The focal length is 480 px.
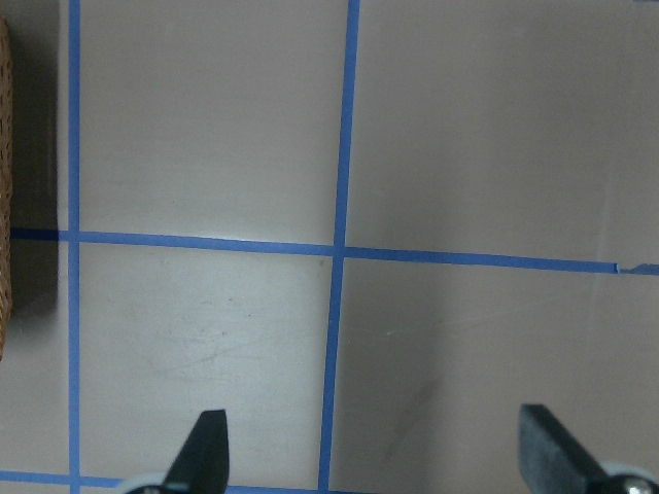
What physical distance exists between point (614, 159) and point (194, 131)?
1.221 feet

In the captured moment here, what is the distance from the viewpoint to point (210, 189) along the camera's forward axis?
42.4 cm

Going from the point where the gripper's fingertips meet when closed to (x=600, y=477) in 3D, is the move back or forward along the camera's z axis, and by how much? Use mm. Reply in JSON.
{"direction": "back", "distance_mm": 52}

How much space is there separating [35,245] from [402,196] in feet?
1.093

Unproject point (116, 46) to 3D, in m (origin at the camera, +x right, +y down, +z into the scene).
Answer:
(-0.186, -0.171, 0.408)

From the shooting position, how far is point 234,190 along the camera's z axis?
1.391 ft

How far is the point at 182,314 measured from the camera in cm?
43.8

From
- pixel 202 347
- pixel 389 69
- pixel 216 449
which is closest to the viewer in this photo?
pixel 216 449

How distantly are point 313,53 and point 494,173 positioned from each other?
19.0 cm

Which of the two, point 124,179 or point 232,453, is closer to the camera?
point 124,179

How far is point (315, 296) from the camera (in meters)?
0.437

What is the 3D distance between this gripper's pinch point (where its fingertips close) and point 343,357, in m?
0.287

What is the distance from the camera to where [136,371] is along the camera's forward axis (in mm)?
444

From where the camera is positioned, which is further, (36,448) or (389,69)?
(36,448)

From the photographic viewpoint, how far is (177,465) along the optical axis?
114 mm

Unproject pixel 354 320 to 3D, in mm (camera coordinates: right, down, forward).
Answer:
(19, 69, 440)

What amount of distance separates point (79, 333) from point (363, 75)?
0.348m

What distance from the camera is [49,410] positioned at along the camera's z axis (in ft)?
1.471

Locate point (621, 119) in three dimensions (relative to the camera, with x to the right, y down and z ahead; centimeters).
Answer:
(25.3, -11.1, 41.8)

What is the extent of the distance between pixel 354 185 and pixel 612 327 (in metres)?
0.273

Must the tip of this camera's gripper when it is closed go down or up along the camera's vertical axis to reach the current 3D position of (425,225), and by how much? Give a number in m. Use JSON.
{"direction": "up", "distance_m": 0.077}

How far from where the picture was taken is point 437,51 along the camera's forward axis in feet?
1.345

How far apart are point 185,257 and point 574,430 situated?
400 millimetres

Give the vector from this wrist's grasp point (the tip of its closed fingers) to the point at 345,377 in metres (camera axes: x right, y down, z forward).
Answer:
(-0.001, 0.064, 0.286)

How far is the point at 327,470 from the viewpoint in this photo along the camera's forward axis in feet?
1.503

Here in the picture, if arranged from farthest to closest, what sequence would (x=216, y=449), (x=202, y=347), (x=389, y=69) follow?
(x=202, y=347) > (x=389, y=69) > (x=216, y=449)
